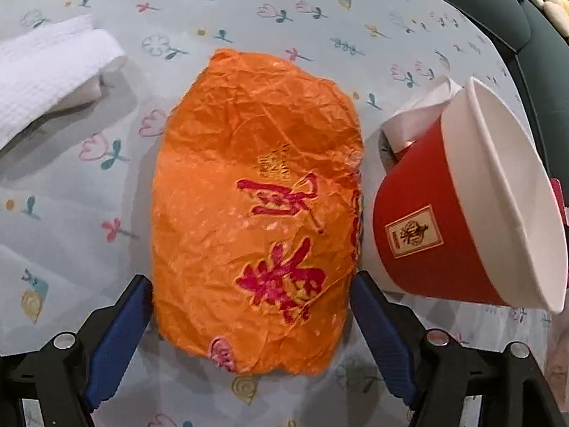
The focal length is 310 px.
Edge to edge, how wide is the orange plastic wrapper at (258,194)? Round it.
A grasp on the orange plastic wrapper at (258,194) requires a jaw opening of about 0.08m.
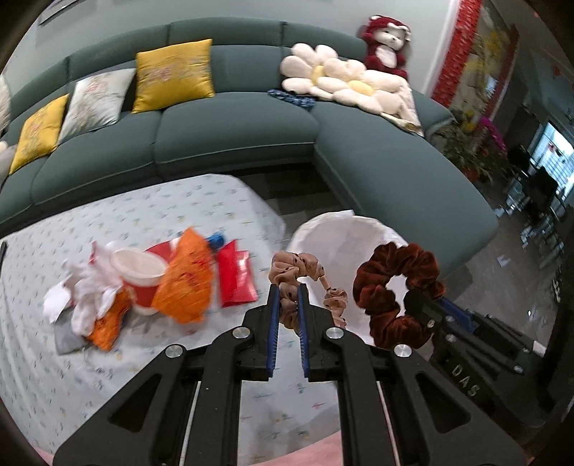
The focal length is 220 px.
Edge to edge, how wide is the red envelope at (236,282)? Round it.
A grasp on the red envelope at (236,282) requires a jaw opening of about 0.05m.
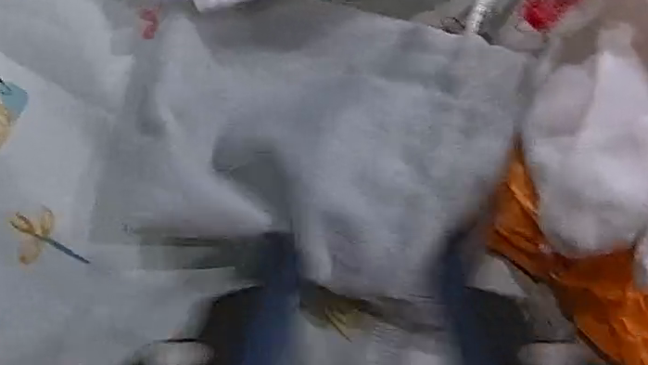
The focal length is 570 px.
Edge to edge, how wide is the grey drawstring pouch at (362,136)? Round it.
A grasp on the grey drawstring pouch at (362,136) requires a jaw opening of about 0.05m.
